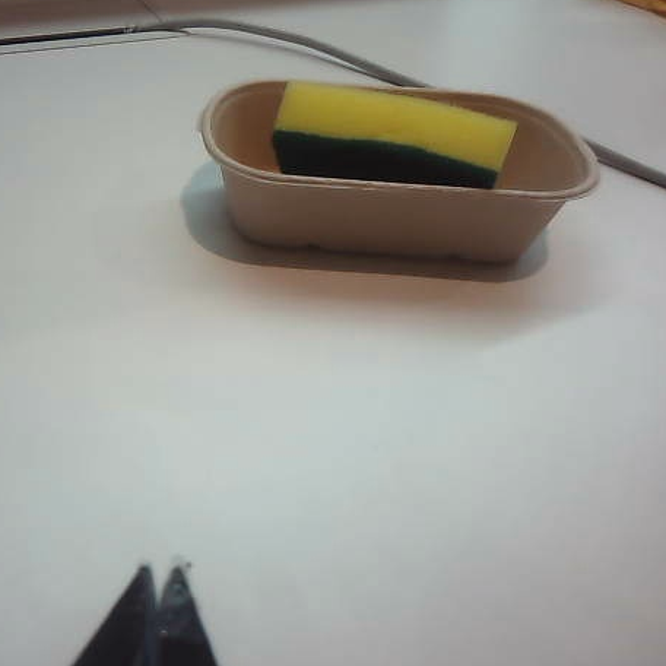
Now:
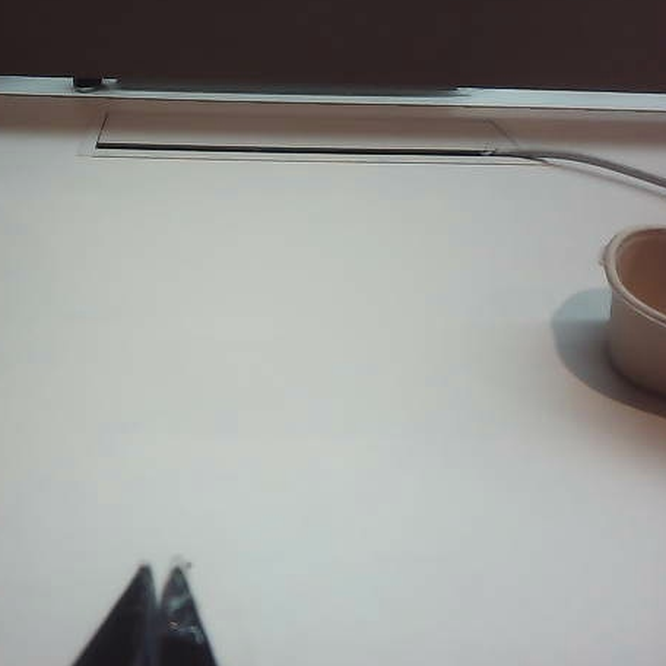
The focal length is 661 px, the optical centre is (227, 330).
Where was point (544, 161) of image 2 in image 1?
[186, 32]
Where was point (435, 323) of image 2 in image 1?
[68, 220]
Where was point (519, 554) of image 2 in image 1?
[136, 437]
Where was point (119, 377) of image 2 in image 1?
out of view
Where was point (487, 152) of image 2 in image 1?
[129, 29]
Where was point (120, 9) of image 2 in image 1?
out of view
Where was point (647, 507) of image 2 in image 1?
[259, 357]
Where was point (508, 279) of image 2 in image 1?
[145, 160]
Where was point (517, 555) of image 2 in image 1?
[134, 439]
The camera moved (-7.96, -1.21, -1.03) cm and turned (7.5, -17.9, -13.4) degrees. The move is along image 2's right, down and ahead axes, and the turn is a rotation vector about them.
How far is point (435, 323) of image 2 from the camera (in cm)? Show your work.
In image 1: (68, 220)
Lens distortion: small
Corrected for the turn = (68, 220) rotated by (-7.5, 17.9, 13.4) degrees = (295, 300)
Parallax in x = 295 - 435 = -140 px
Pixels from centre = 295 - 227 = 68 px
Depth = (focal length * move right - pixels from centre * move ahead) / parallax = (661 * (-7.96) - 68 * (-1.03)) / (-140) = (-5261.56 - (-70.04)) / (-140) = -5191.52 / (-140) = 37.1 cm
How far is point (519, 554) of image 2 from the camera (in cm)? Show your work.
In image 1: (136, 437)
Lens distortion: small
Corrected for the turn = (136, 437) rotated by (-7.5, 17.9, 13.4) degrees = (309, 528)
Parallax in x = 309 - 519 = -210 px
Pixels from centre = 309 - 227 = 82 px
Depth = (focal length * move right - pixels from centre * move ahead) / parallax = (661 * (-7.96) - 82 * (-1.03)) / (-210) = (-5261.56 - (-84.46)) / (-210) = -5177.1 / (-210) = 24.7 cm
